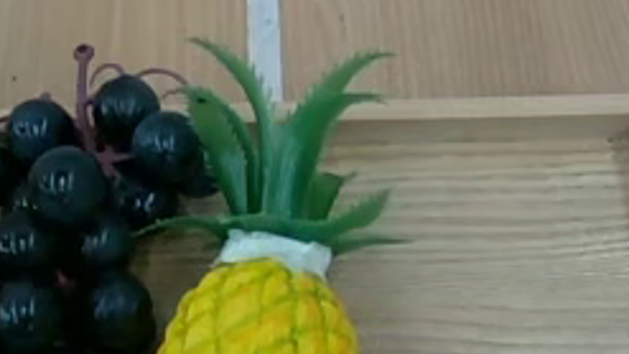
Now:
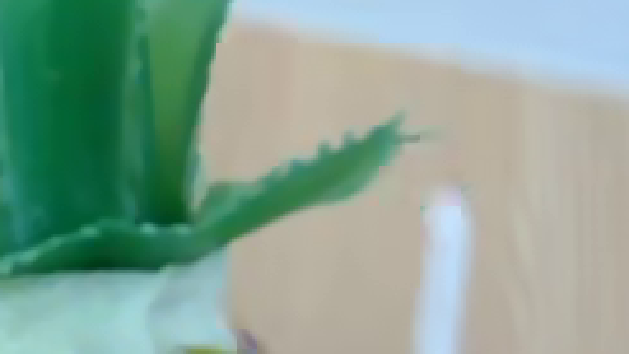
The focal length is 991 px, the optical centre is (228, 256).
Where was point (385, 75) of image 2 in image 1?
out of view
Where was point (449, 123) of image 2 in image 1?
out of view
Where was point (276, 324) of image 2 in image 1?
[133, 60]
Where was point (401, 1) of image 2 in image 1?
out of view
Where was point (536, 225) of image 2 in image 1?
out of view
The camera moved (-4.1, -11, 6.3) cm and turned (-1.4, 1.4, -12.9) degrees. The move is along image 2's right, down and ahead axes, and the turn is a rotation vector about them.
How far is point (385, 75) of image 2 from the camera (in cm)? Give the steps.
Same point in image 1: out of view, so can't triangulate
Estimated depth ≈ 34.5 cm
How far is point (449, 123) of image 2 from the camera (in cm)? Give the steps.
Same point in image 1: out of view, so can't triangulate
Estimated depth ≈ 33.8 cm
